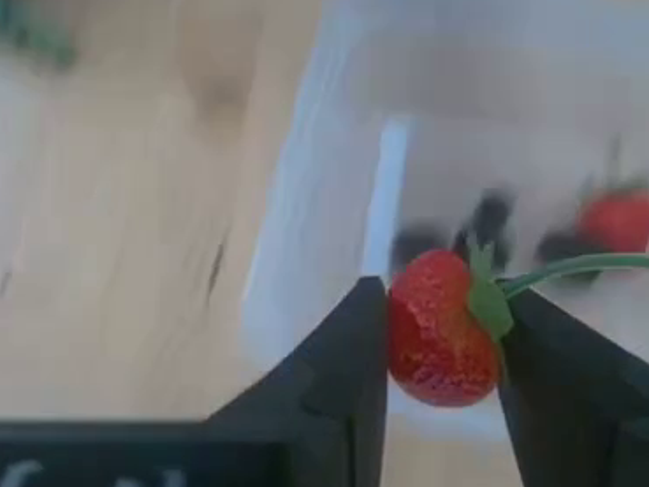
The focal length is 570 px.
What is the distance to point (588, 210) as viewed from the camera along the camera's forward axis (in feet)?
0.766

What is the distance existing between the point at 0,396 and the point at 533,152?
248 mm

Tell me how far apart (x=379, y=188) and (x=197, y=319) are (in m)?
0.097

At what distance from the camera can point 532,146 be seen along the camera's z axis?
0.874 ft

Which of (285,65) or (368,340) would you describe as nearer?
(368,340)

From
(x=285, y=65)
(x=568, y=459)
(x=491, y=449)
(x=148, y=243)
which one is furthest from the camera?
(x=285, y=65)

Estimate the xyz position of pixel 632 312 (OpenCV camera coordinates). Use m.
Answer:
(0.132, 0.030, 0.234)

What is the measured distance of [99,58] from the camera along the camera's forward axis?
290 mm

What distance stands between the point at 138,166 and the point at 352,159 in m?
0.098

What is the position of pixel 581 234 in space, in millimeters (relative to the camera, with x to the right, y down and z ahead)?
(112, -4, 240)

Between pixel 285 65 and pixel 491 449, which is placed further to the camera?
pixel 285 65

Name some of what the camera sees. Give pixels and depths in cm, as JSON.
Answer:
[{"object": "red strawberry", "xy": [435, 338], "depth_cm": 9.4}]

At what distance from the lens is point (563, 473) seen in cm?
6.9

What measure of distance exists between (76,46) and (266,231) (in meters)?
0.141

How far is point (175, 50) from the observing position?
0.292 meters

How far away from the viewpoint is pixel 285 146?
26.7 cm

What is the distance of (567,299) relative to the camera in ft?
0.778

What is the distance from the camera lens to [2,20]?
293 mm
